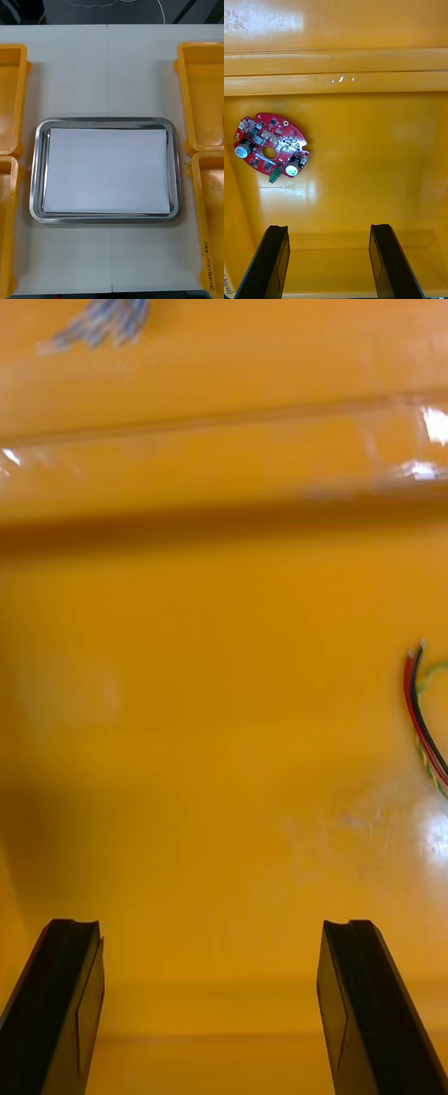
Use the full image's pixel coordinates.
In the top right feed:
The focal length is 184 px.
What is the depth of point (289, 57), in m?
0.136
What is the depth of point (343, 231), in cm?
29.6
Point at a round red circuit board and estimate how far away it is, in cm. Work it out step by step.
Location: (271, 147)
Endpoints: (238, 128), (306, 162)
Size in the image = √((306 − 238)² + (162 − 128)²) = 76 px
Actual size ≈ 9.0 cm
Depth = focal length × actual size / size in the image = 184 × 9.0 / 76 = 21.8 cm
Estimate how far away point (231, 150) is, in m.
0.238
